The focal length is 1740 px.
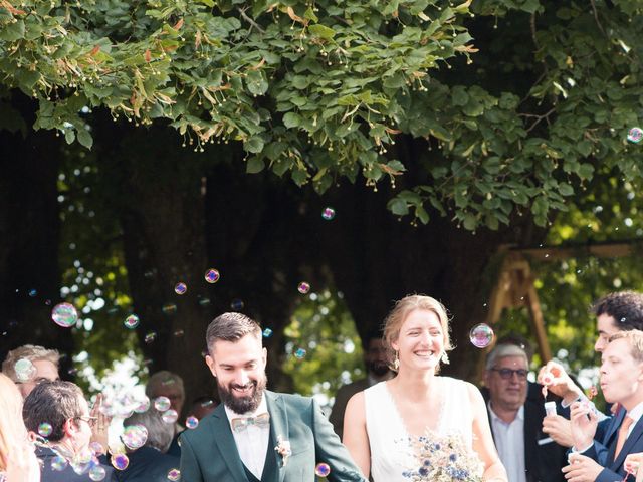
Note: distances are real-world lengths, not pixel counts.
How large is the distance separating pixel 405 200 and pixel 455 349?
3392mm

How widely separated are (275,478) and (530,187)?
485 cm

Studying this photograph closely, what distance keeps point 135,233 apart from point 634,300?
24.7 ft

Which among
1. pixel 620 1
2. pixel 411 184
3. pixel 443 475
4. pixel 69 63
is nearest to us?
pixel 443 475

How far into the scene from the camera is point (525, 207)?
12429mm

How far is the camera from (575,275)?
19893 millimetres

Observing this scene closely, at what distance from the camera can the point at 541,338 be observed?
51.3 feet

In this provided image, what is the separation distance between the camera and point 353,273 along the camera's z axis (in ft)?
53.3

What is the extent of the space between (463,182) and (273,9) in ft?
6.23

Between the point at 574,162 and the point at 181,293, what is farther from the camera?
the point at 181,293

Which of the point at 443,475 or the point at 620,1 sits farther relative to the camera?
the point at 620,1

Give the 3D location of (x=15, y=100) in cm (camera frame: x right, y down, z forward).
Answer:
(-236, -108, 1342)

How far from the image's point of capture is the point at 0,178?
1466 cm

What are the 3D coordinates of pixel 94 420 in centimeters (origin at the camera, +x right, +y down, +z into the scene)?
(-126, 100, 969)

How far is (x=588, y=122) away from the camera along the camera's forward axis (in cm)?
1136

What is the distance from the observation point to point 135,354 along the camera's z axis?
2226 centimetres

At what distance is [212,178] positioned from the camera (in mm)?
16742

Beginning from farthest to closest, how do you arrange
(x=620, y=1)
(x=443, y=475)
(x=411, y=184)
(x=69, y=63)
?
1. (x=411, y=184)
2. (x=620, y=1)
3. (x=69, y=63)
4. (x=443, y=475)

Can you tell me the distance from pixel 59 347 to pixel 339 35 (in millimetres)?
5782

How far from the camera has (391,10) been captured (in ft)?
32.9

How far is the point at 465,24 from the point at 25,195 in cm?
429

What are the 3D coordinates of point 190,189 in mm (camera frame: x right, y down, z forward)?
(-1125, -444, 14962)

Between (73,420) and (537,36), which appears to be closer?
(73,420)
